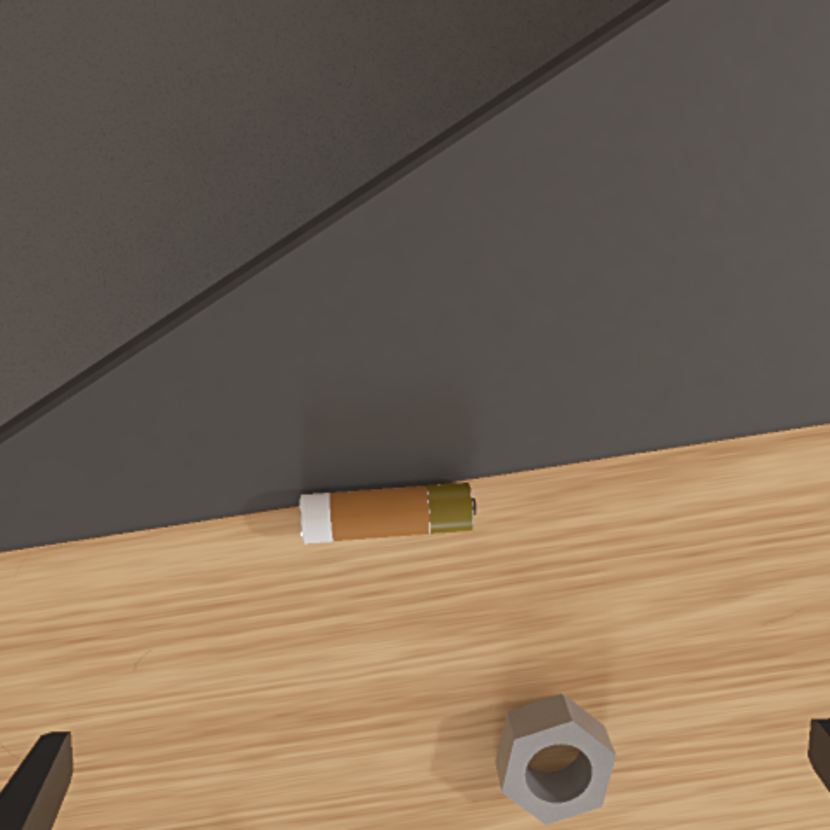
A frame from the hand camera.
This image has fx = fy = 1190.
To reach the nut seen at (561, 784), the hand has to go right.
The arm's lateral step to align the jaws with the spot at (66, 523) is 9.5 cm left.
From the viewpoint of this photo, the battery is 34.4 cm away.
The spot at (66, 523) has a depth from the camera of 35.7 cm.
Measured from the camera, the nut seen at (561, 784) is 37.8 cm away.
